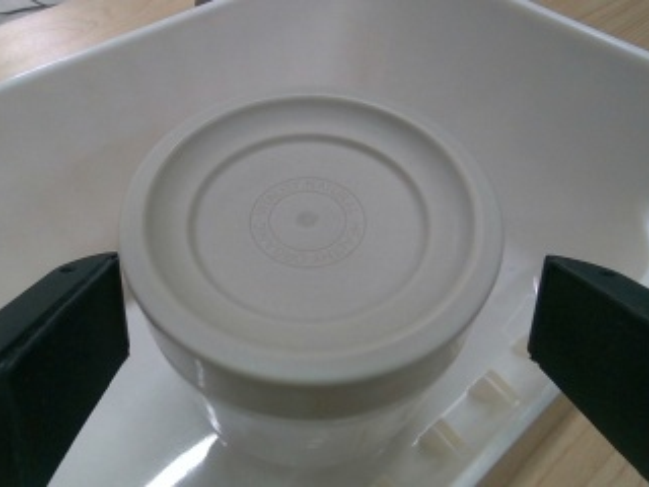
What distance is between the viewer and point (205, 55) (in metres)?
0.143

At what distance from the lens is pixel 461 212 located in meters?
0.093

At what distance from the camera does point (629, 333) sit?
0.242 ft

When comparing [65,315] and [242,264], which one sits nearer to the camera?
[65,315]

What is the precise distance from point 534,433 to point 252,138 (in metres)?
0.136

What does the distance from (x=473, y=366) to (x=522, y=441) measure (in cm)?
2.8

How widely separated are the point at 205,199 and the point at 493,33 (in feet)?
0.378

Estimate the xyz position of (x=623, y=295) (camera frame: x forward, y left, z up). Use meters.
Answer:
(0.078, -0.050, -0.009)

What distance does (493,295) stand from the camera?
0.185m

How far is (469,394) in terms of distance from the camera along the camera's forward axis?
16.1 centimetres

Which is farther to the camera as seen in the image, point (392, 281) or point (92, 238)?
point (92, 238)

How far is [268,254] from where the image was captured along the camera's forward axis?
89mm

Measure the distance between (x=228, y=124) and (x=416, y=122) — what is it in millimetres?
45

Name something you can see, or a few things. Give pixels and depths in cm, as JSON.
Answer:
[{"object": "jar", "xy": [313, 274], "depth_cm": 8.6}, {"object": "flat cream lid", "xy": [307, 222], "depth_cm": 9.4}]

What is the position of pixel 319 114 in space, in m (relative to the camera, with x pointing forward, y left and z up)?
(0.109, 0.001, 0.032)

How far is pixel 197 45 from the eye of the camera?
0.455 feet

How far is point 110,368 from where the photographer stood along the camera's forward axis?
0.081 m

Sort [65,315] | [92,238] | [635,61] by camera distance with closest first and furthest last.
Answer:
[65,315] < [635,61] < [92,238]
